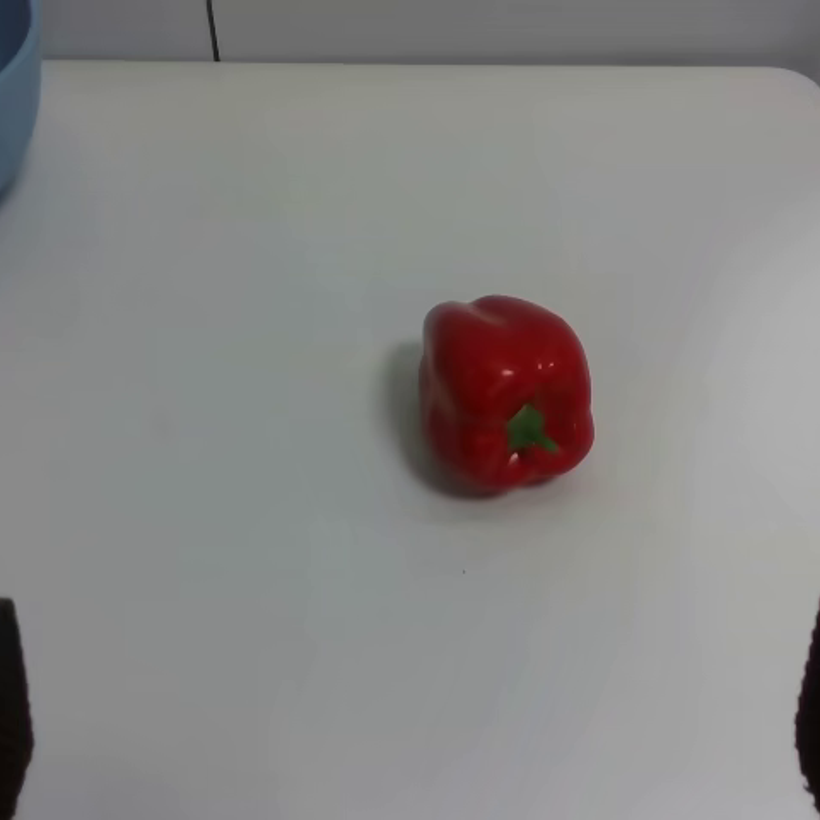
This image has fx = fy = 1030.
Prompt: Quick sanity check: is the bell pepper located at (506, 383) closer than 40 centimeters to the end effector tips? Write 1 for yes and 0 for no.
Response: 1

